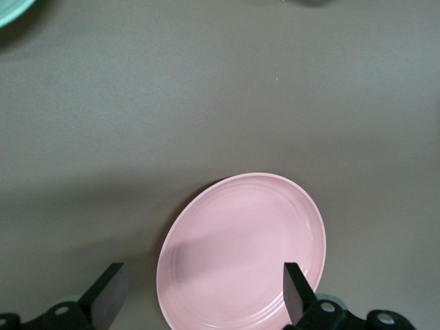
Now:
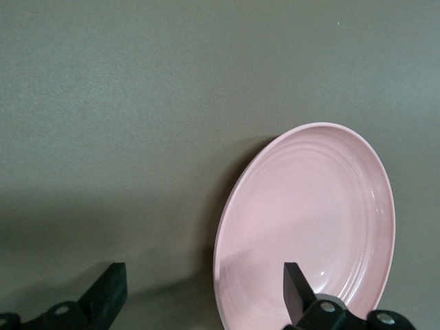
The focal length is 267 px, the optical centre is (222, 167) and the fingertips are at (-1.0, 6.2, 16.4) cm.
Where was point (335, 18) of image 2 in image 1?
[274, 73]
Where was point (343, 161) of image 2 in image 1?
[281, 200]
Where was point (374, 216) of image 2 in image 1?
[308, 241]
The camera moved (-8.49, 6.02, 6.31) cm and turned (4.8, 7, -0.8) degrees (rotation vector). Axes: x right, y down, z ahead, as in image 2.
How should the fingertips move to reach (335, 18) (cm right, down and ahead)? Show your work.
Match in image 1: (274, 73)
Lens distortion: small
Without the rotation = (274, 73) rotated by (-4.8, -7, 0.8) degrees = (241, 99)
Shift in x = 241 - 335 = -94 px
Pixels from centre = 241 - 222 = 19 px
Depth = (focal length * move right - pixels from centre * move ahead) / shift = (267 * (-8.49) - 19 * 6.31) / (-94) = (-2266.83 - 119.89) / (-94) = -2386.72 / (-94) = 25.4 cm
Right of the camera ≈ 10.9 cm
Down from the camera ≈ -14.4 cm
Offset = (right, down, depth) - fingertips = (10.9, -14.4, 25.4) - (-1.0, 6.2, 16.4) = (11.9, -20.6, 9.0) cm
If I closed now, would that point be between the fingertips? no
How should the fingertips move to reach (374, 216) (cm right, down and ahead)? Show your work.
Match in image 1: (308, 241)
Lens distortion: small
Without the rotation = (308, 241) rotated by (-4.8, -7, 0.8) degrees = (274, 264)
Shift in x = 274 - 374 = -100 px
Pixels from centre = 274 - 222 = 52 px
Depth = (focal length * move right - pixels from centre * move ahead) / shift = (267 * (-8.49) - 52 * 6.31) / (-100) = (-2266.83 - 328.12) / (-100) = -2594.95 / (-100) = 25.9 cm
Right of the camera ≈ 14.9 cm
Down from the camera ≈ 4.8 cm
Offset = (right, down, depth) - fingertips = (14.9, 4.8, 25.9) - (-1.0, 6.2, 16.4) = (15.9, -1.4, 9.5) cm
If I closed now, would that point be between the fingertips? no
